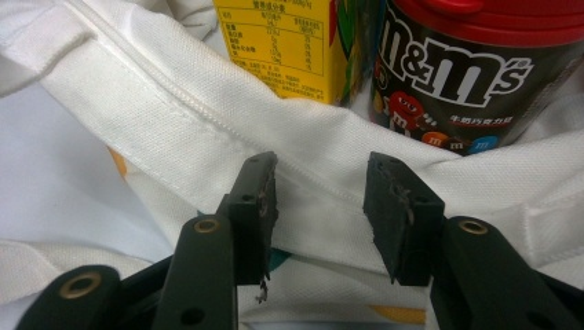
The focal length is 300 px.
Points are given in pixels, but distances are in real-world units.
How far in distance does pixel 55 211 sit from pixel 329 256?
12.2 cm

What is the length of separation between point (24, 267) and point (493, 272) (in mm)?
157

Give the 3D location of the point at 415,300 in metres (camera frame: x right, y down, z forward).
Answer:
(0.038, 0.041, 0.090)

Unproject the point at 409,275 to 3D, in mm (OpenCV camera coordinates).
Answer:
(28, 26, 71)

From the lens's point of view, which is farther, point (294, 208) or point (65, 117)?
point (65, 117)

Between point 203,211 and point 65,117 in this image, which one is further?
point 65,117

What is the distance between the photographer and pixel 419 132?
106mm

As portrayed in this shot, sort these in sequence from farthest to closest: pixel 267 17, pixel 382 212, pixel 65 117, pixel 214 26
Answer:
pixel 214 26 > pixel 65 117 > pixel 267 17 > pixel 382 212

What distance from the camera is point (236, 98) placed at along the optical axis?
0.339 feet

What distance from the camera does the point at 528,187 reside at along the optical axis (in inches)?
3.94

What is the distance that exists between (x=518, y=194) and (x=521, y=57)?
0.048 m

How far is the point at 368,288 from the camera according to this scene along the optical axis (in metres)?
0.099

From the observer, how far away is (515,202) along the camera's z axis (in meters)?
0.099

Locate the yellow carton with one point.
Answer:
[281,41]

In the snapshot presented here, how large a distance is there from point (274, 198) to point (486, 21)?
7.0cm

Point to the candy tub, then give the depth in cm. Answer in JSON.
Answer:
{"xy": [470, 76], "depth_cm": 8.4}

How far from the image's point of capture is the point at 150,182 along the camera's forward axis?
0.406 feet

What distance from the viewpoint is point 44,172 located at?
145 mm

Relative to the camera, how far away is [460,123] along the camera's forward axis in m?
0.098
